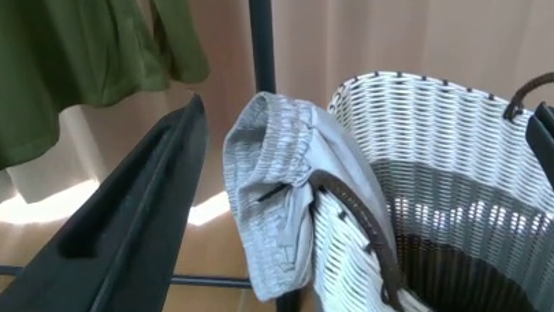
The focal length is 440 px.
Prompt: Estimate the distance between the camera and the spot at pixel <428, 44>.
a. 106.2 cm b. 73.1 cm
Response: b.

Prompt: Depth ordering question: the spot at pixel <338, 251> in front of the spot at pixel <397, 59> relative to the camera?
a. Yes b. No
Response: a.

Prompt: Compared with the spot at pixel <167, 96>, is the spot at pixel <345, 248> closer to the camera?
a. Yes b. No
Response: a.

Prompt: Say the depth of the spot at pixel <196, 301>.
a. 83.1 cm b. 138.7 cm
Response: a.

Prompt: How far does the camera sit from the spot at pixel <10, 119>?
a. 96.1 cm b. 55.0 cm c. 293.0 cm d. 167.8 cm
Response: b.

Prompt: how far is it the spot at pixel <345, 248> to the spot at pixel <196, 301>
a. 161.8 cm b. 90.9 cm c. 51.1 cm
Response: c.

